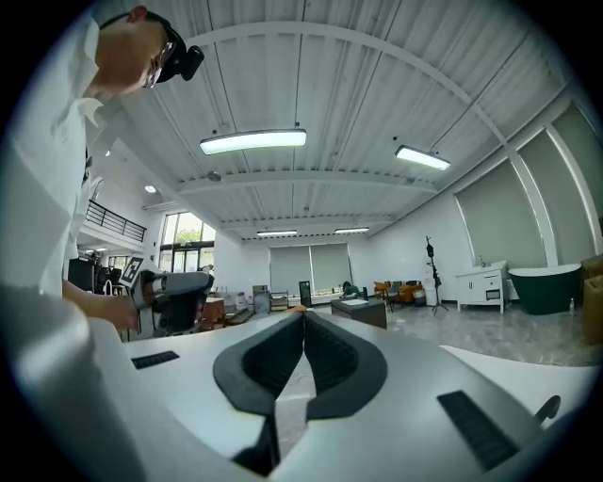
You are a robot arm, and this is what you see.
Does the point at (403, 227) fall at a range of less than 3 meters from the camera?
No

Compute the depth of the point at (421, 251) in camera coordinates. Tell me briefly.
3.47 meters or so.

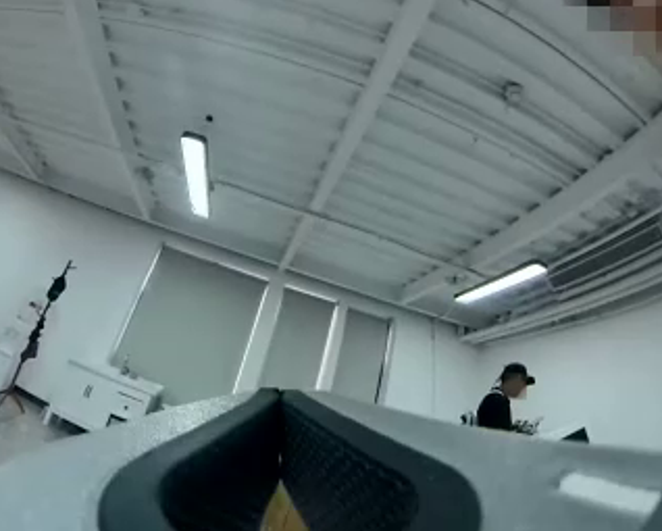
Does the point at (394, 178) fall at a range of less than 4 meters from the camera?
Yes

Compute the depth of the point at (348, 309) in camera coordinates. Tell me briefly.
4.58 meters or so.

